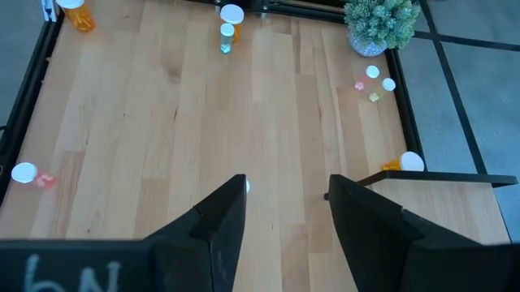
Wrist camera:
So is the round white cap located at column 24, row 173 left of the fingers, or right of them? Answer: left
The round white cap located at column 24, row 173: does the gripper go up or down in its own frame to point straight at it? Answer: down
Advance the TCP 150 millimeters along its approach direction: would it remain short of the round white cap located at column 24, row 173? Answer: yes
